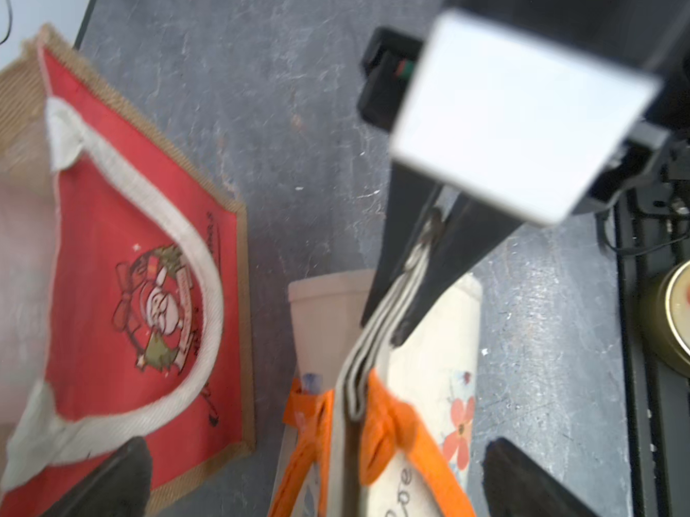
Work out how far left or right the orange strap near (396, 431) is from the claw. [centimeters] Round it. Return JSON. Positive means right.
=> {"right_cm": 3}
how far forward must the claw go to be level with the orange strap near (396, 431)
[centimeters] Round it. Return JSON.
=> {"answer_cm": 2}
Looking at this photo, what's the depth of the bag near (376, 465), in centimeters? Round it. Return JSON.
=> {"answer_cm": 12}
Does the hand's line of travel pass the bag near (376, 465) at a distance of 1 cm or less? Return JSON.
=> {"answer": false}
